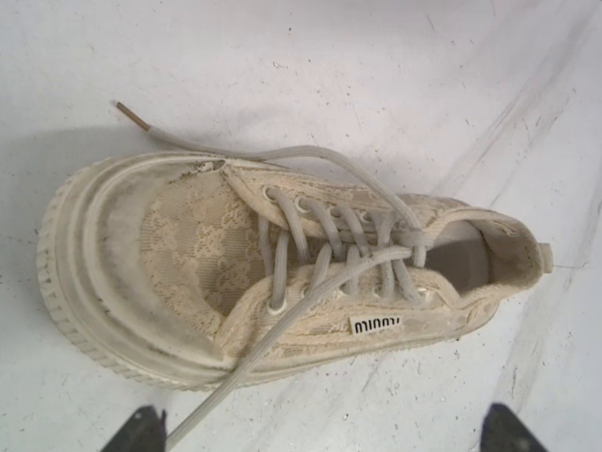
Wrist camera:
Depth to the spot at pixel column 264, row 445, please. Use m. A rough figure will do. About 0.24 m.
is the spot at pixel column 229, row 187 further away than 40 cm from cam No.
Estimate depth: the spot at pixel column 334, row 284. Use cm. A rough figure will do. About 19 cm.
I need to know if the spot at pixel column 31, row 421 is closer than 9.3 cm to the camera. No.
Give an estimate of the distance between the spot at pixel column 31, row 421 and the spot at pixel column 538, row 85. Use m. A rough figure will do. About 0.47 m.
